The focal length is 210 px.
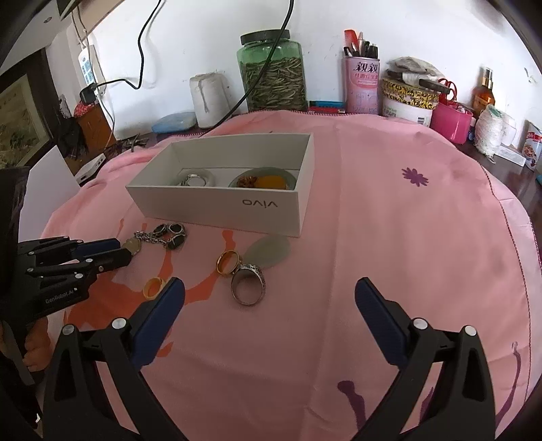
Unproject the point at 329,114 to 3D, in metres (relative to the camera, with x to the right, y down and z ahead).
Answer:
(0.098, -0.176, 0.300)

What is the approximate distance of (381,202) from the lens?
174 millimetres

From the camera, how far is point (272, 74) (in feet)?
0.892

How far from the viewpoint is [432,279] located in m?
0.116

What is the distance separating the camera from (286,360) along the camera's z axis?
0.341ft

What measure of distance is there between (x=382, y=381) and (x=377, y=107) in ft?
1.264

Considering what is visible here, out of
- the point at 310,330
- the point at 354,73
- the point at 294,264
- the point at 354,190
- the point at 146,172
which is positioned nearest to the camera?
the point at 310,330

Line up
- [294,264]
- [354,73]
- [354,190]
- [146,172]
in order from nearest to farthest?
[294,264]
[354,190]
[146,172]
[354,73]

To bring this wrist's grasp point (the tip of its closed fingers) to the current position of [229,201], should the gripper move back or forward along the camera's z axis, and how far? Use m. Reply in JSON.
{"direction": "forward", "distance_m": 0.027}

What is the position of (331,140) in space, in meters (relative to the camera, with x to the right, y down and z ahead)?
(0.085, -0.111, 0.261)

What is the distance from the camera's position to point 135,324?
61mm

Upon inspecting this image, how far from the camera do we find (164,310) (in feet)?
0.263

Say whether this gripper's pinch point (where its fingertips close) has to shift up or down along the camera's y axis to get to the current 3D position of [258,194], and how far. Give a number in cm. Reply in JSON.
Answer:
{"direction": "up", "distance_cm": 5.6}

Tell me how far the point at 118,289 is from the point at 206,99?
14.25 inches

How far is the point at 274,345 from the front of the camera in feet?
0.365

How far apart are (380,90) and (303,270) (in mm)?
344

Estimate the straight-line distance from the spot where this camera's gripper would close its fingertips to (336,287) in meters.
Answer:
0.045

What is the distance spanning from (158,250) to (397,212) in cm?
22.6

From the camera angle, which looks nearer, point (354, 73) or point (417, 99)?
point (417, 99)

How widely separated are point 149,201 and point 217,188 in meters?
0.095

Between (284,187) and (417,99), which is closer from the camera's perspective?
(284,187)

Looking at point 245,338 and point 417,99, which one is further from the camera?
point 417,99

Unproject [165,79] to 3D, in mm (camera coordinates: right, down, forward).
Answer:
(-257, -352, 376)

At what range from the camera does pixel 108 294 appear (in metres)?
0.149

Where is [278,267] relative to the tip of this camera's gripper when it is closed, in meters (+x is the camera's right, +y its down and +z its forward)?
(0.006, -0.004, 0.020)

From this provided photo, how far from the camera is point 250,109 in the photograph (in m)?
0.352

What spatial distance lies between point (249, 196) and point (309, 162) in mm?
72
